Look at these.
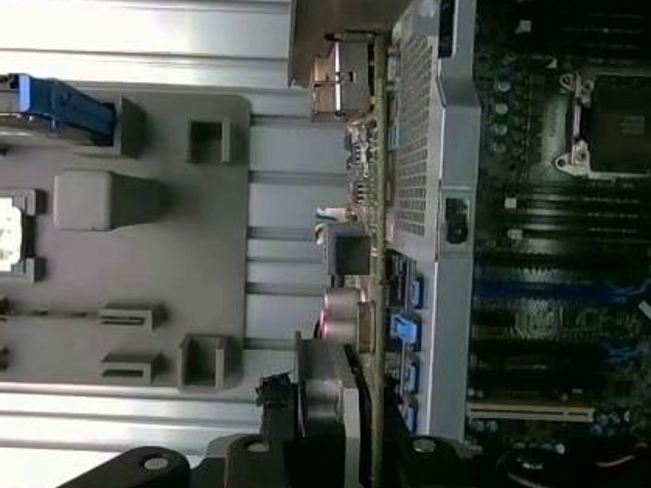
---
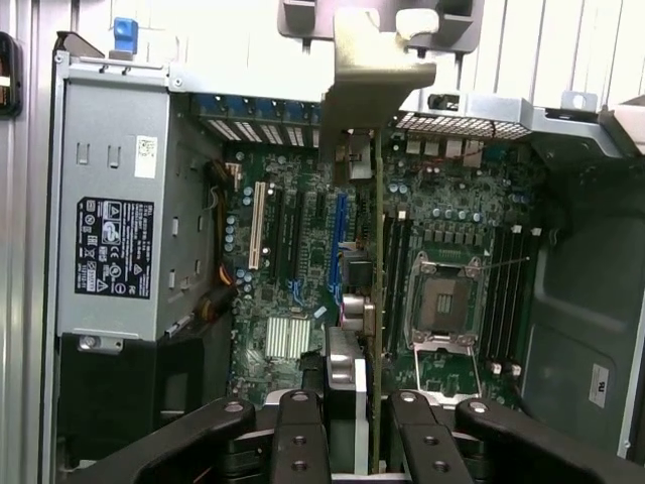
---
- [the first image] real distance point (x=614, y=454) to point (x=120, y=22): 444 millimetres.
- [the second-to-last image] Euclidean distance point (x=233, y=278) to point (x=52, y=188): 143 millimetres.
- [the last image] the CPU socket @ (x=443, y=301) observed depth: 408 millimetres.
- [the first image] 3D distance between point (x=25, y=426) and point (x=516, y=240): 373 millimetres.
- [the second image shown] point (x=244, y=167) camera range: 398 millimetres.
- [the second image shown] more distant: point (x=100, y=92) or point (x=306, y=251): Point (x=306, y=251).
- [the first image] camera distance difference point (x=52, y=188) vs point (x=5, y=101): 149 millimetres.
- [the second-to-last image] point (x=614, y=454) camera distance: 411 millimetres.
